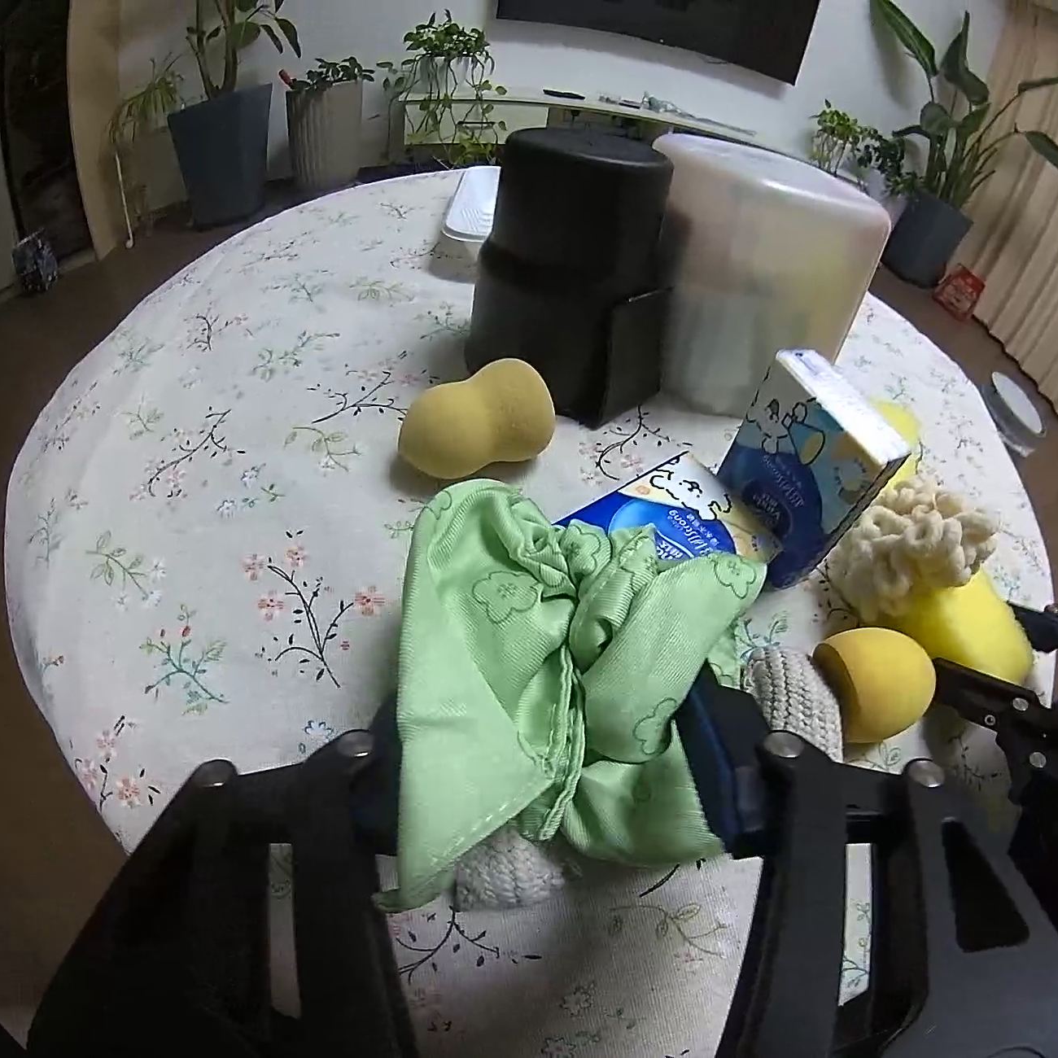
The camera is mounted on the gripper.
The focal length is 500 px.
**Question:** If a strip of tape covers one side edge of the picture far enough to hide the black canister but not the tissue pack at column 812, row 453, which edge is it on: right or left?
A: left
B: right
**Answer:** A

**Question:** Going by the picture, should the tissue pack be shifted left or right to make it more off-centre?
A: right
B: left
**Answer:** A

